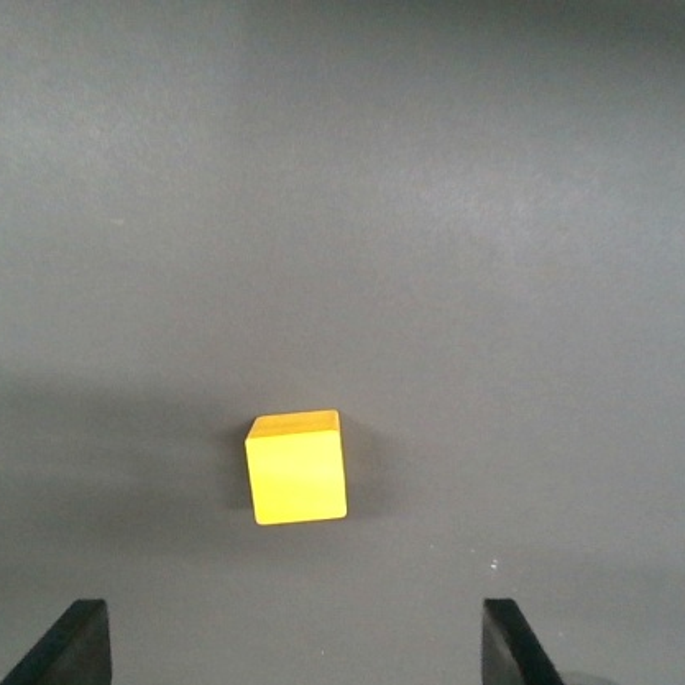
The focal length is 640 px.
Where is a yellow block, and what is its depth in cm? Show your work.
Position in the image: (296, 472)
Opposite edges: (290, 415), (300, 521)
Span in pixels = √((300 − 290)² + (521 − 415)²) = 106 px
Real span ≈ 6.0 cm
Depth = focal length × real span ÷ span in pixels = 640 × 6.0 ÷ 106 = 36.2 cm
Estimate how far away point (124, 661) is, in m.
0.419
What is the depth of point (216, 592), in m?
0.408
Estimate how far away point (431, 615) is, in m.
0.411
